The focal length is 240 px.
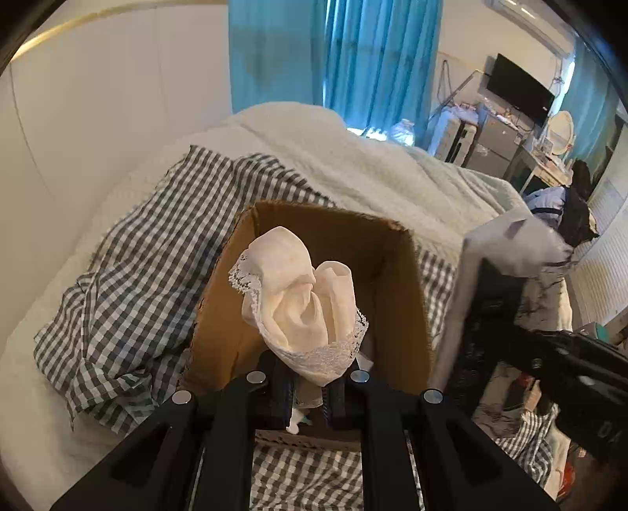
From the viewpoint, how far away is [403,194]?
0.534 metres

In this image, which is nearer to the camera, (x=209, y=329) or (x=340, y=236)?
(x=209, y=329)

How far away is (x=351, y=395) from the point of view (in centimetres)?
7.2

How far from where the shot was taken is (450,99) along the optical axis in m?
1.465

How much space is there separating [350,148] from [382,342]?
0.516 metres

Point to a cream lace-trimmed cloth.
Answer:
[302,299]

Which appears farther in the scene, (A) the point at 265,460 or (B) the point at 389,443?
(A) the point at 265,460

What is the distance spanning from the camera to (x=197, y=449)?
0.163ft

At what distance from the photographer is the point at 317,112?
2.234 feet

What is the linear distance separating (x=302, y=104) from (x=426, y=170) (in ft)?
1.522

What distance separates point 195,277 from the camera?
0.996ft

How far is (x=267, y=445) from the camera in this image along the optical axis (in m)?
0.215

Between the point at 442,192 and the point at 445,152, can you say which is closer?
the point at 442,192

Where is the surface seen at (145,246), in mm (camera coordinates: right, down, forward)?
(-251, -25, 301)

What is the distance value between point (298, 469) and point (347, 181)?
528 millimetres

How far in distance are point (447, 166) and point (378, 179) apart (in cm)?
33.0

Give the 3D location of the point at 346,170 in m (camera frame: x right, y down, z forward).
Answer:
(0.081, -0.219, 0.538)

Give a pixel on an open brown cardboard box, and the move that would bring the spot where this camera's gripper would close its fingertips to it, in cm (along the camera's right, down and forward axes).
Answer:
(397, 299), offset (10.5, 1.0, 15.2)

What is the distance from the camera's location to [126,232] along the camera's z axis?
29.6 cm
